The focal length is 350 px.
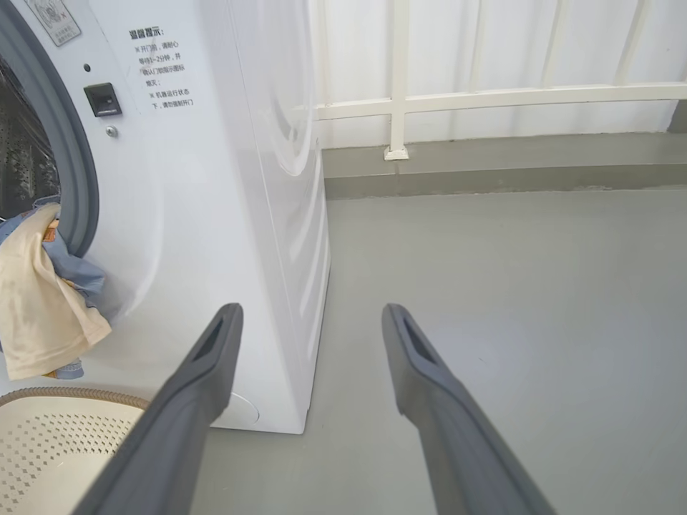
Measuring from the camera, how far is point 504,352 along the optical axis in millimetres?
574

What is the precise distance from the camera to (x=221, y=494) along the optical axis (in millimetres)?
413

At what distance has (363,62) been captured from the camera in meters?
0.899

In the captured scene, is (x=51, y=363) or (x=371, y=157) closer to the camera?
(x=51, y=363)

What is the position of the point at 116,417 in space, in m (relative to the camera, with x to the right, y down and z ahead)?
(-0.277, 0.197, 0.396)

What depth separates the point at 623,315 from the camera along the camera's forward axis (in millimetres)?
625

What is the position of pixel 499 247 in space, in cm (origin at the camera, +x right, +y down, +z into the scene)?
(32.8, -2.0, 78.8)

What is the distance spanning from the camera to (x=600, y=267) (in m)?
0.719

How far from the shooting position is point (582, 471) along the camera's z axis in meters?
0.433

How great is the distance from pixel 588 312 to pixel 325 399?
1.534ft

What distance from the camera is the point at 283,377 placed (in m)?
0.373

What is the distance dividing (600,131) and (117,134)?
128.4 cm

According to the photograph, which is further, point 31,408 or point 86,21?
point 31,408

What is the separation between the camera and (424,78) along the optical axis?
93.4 centimetres

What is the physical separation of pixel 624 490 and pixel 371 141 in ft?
2.981

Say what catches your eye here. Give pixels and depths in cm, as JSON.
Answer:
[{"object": "washing machine", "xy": [216, 179], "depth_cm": 23.4}, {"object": "white railing", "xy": [487, 97], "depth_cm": 92.9}, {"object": "basket", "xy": [22, 444], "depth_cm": 40.4}]

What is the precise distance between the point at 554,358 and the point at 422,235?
14.56 inches

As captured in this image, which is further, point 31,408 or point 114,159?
point 31,408
